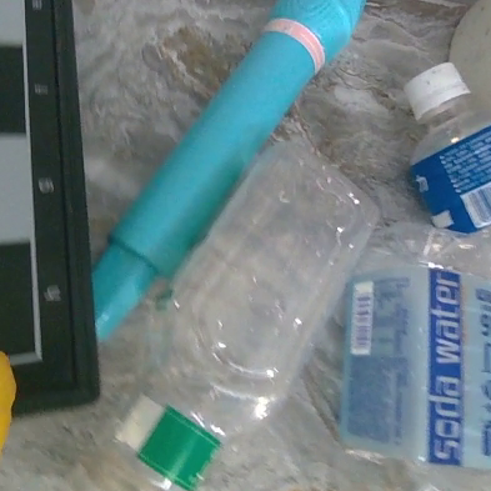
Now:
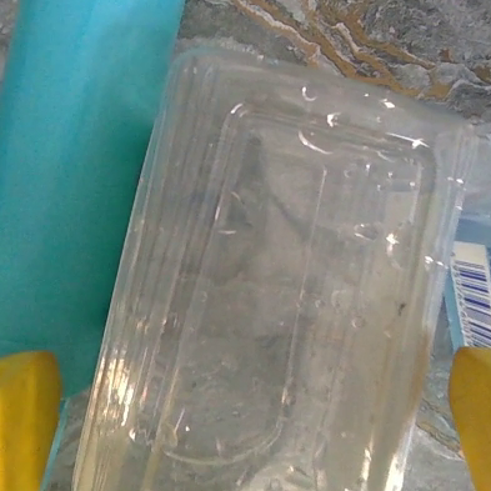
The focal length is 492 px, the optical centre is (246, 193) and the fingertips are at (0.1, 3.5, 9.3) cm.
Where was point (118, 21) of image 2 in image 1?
[251, 125]
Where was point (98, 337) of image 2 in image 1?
[187, 251]
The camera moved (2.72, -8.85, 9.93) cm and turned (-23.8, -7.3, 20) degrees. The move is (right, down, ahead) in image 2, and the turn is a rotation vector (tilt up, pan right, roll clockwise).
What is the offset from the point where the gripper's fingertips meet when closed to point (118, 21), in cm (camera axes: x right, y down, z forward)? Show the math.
Match in image 1: (251, 125)
Lens distortion: small
Without the rotation = (251, 125) rotated by (23.8, 7.3, -20) degrees = (252, -116)
Disparity in y = -116 - 21 = -137 px
Pixels from centre = -116 - 193 = -309 px
Depth = (focal length * move down - pixels from centre * move ahead) / disparity = (492 * (-8.85) - (-309) * 9.93) / (-137) = (-4354.2 - (-3068.37)) / (-137) = -1285.83 / (-137) = 9.4 cm
Right of the camera = (x - centre x) * depth / focal length = (118 - 246) * 9.4 / 492 = -2.4 cm
Down from the camera = (y - centre y) * depth / focal length = (21 - 193) * 9.4 / 492 = -3.3 cm
From the fingertips = (right, down, depth) - fingertips = (-2.4, -3.3, 9.4) - (0.1, 3.5, 9.3) = (-2.5, -6.8, 0.1) cm
Between the fingers? no
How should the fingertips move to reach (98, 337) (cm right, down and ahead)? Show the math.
Match in image 1: (187, 251)
Lens distortion: small
Without the rotation = (187, 251) rotated by (23.8, 7.3, -20) degrees = (236, 53)
Disparity in y = 53 - 337 = -284 px
Pixels from centre = 53 - 193 = -140 px
Depth = (focal length * move down - pixels from centre * move ahead) / disparity = (492 * (-8.85) - (-140) * 9.93) / (-284) = (-4354.2 - (-1390.2)) / (-284) = -2964 / (-284) = 10.4 cm
Right of the camera = (x - centre x) * depth / focal length = (98 - 246) * 10.4 / 492 = -3.1 cm
Down from the camera = (y - centre y) * depth / focal length = (337 - 193) * 10.4 / 492 = 3.0 cm
From the fingertips = (right, down, depth) - fingertips = (-3.1, 3.0, 10.4) - (0.1, 3.5, 9.3) = (-3.2, -0.5, 1.1) cm
Between the fingers? maybe
